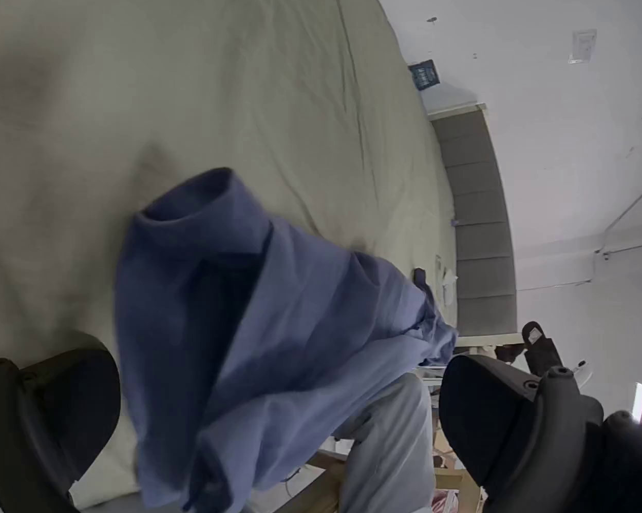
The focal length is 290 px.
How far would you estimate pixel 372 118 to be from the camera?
14.19 inches

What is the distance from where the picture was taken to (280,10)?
175 millimetres

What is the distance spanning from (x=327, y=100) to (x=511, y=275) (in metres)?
1.192

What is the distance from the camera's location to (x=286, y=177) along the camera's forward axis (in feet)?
0.568

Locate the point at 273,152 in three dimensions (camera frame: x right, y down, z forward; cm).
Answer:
(-2.7, -6.1, 16.2)

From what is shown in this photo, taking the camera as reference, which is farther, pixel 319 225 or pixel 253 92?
pixel 319 225

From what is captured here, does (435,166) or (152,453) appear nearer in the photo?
(152,453)

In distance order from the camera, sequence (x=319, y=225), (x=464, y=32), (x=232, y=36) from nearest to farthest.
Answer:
(x=232, y=36), (x=319, y=225), (x=464, y=32)

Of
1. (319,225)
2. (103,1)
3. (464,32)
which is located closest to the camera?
(103,1)

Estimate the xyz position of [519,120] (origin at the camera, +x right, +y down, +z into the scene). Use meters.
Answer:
(1.270, -0.784, 1.423)

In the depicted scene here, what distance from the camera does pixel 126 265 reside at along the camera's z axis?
0.083m

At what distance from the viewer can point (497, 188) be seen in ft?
3.854

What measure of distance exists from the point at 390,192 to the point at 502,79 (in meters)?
1.378

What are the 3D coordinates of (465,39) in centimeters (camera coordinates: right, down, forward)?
(67.6, -91.6, 94.5)

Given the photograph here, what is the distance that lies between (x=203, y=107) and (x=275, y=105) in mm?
63

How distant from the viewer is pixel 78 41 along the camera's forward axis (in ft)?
0.191

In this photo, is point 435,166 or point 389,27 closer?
point 389,27

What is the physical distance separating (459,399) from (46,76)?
16.9 cm

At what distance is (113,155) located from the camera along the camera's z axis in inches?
3.11

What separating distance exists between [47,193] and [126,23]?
0.260 ft

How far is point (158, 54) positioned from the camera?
90 millimetres

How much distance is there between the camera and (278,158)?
16.7 centimetres
